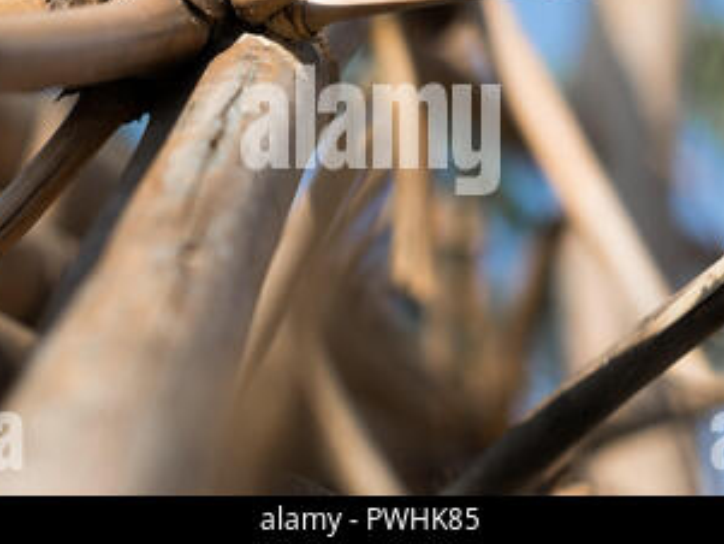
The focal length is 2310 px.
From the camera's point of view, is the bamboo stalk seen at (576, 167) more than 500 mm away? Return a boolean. true
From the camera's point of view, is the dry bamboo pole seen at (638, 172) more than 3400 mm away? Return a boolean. false
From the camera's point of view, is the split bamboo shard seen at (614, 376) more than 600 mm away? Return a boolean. true
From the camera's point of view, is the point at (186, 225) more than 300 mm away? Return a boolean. true
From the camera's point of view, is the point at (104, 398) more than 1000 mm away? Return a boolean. false
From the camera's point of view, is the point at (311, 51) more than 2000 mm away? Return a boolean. false
